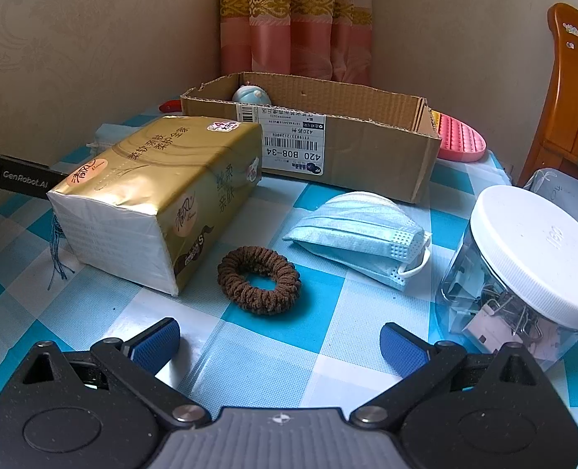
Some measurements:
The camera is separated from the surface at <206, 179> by 16.9 centimetres.
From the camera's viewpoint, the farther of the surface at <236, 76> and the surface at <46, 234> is the surface at <236, 76>.
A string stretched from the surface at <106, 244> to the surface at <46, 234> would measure 11.7 centimetres.
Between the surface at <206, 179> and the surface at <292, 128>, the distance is 10.5 centimetres.
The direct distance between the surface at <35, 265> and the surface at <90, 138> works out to 27.2 centimetres.
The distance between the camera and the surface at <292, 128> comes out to 24.3 centimetres.
